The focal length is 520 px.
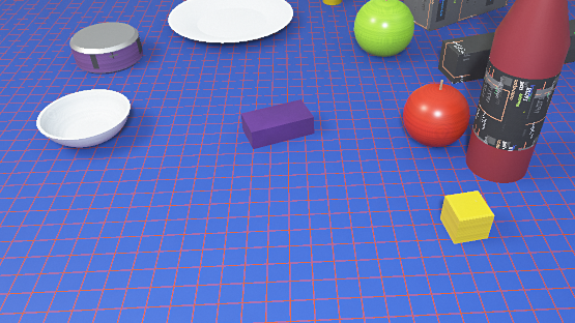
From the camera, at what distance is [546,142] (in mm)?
530

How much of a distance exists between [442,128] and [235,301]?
25.5 cm

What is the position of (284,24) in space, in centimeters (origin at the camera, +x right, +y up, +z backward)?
(-0.4, 19.4, -73.2)

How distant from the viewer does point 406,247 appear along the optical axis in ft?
1.408

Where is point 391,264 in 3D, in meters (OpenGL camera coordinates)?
(0.085, -0.084, -0.417)

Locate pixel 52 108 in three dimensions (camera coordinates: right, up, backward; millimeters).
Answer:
(-251, 57, -570)

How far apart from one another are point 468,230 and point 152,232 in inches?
10.62

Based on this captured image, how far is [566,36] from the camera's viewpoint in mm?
397

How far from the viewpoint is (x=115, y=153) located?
544mm

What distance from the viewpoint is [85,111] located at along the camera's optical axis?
0.589 meters

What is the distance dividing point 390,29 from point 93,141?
366 millimetres

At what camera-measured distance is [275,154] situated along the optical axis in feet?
1.746

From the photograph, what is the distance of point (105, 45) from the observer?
0.657 meters

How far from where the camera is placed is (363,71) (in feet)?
2.148

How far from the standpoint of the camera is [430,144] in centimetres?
51.2
